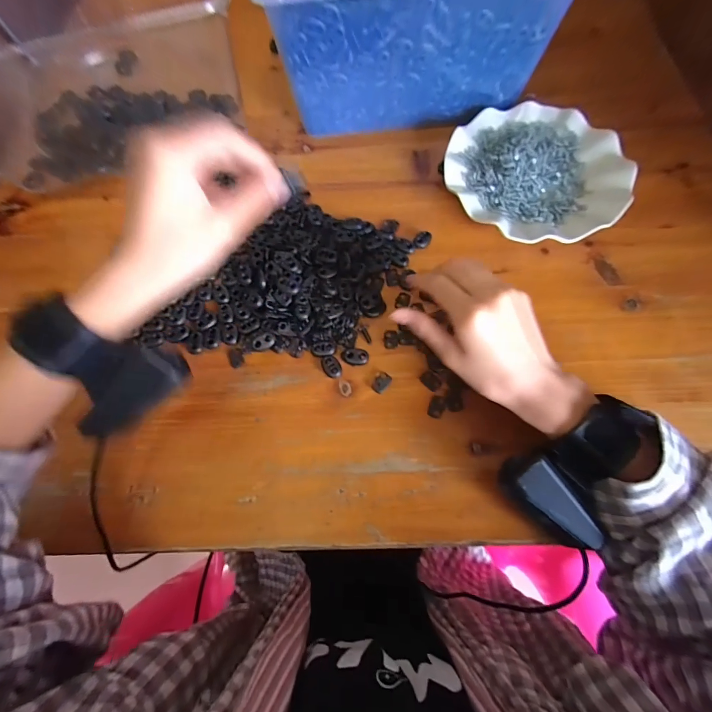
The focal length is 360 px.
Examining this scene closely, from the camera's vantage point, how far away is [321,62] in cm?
35.5

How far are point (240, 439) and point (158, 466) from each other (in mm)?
67

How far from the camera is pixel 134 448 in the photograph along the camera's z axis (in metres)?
0.292

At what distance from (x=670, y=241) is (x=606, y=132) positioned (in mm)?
134

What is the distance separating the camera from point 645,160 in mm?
406

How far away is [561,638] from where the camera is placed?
0.292 metres

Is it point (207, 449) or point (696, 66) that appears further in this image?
point (696, 66)

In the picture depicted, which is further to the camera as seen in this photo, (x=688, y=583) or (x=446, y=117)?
(x=446, y=117)

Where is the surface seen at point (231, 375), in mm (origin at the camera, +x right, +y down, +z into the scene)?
(-111, 18, 319)

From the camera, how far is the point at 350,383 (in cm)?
31.4

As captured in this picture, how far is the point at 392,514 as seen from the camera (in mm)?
275

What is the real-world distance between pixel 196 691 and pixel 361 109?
0.536 metres

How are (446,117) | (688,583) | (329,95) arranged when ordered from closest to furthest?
(688,583)
(329,95)
(446,117)

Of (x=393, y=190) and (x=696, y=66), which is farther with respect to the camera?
(x=696, y=66)

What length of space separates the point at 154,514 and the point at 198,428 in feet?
0.232

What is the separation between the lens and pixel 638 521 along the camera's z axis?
22.1cm

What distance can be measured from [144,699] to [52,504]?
164 mm

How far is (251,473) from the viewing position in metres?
0.289

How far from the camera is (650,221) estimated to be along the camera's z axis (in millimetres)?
378

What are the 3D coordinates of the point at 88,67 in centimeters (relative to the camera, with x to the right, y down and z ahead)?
(-35.0, -37.8, 47.0)

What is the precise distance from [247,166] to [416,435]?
228mm

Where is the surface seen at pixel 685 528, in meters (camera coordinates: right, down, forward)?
(0.190, 0.099, 0.207)

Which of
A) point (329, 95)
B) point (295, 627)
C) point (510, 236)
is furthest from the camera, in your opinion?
point (329, 95)
